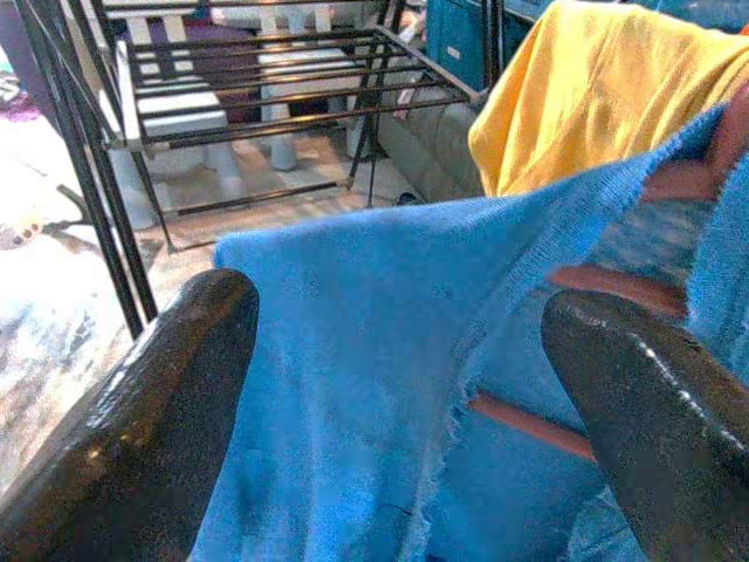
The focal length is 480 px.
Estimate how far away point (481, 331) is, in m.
0.161
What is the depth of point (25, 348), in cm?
97.4
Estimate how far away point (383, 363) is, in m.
0.188
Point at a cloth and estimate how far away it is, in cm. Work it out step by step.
Position in the image: (559, 139)
Opposite edges: (476, 119), (723, 34)
Span in the image = sqrt((723 - 476)^2 + (119 - 34)^2) = 261 px
True span ≈ 18.6 cm
Distance = focal length * true span / span in the image = 480 * 18.6 / 261 = 34.2 cm
